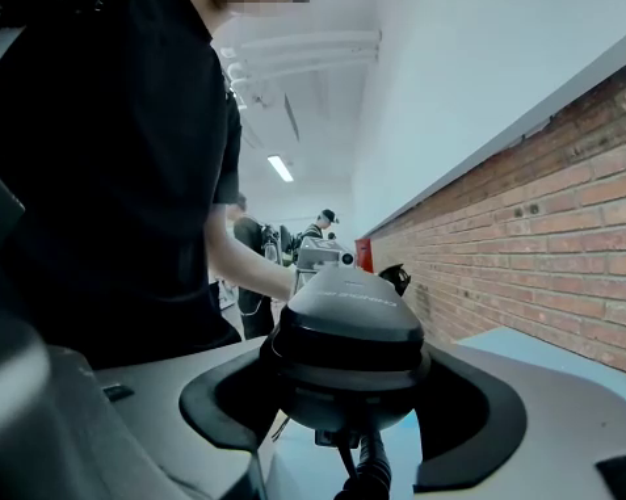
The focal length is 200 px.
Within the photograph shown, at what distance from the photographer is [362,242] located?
2385 mm

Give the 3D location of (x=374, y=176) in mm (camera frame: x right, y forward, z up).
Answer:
(668, 2036, 823)

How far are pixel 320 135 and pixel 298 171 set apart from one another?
50.54 inches

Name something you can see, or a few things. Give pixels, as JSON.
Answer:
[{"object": "coiled cord", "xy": [354, 499]}]

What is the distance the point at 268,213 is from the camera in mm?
4543

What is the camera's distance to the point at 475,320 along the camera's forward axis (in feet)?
2.426

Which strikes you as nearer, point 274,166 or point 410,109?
point 410,109

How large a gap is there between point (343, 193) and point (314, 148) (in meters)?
1.352

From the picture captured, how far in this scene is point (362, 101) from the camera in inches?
82.97

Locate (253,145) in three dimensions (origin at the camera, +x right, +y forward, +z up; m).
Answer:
(-0.967, 2.880, 1.610)

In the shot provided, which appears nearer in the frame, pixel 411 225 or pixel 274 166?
pixel 411 225

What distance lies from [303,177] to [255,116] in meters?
2.328

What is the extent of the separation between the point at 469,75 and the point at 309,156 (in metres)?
3.614

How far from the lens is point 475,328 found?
74.2 cm

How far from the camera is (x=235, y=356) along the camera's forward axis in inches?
3.28

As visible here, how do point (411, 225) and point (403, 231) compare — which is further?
point (403, 231)

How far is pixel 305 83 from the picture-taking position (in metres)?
1.882

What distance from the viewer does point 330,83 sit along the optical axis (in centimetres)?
189.3
